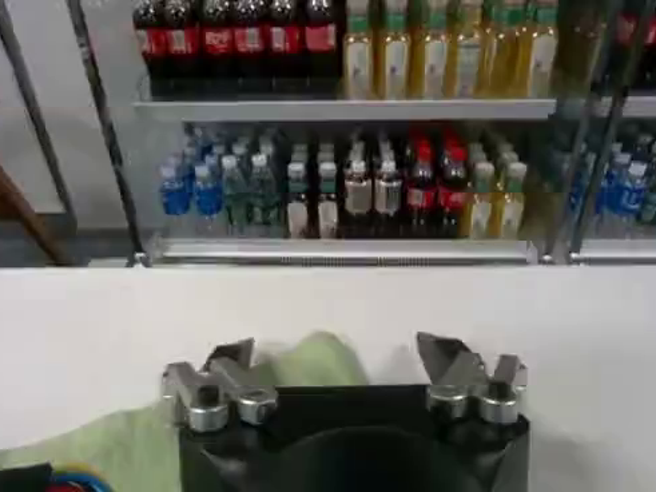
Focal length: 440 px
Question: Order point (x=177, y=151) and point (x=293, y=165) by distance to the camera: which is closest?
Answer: Point (x=293, y=165) is nearer the lens.

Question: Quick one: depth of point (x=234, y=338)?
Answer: Its depth is about 234 mm.

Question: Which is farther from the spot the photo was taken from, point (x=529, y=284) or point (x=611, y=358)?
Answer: Point (x=529, y=284) is the more distant one.

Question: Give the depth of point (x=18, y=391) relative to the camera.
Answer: It's about 206 mm away.

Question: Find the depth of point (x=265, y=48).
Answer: Around 907 mm.

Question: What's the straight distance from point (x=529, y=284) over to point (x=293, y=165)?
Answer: Somewhere around 824 mm.

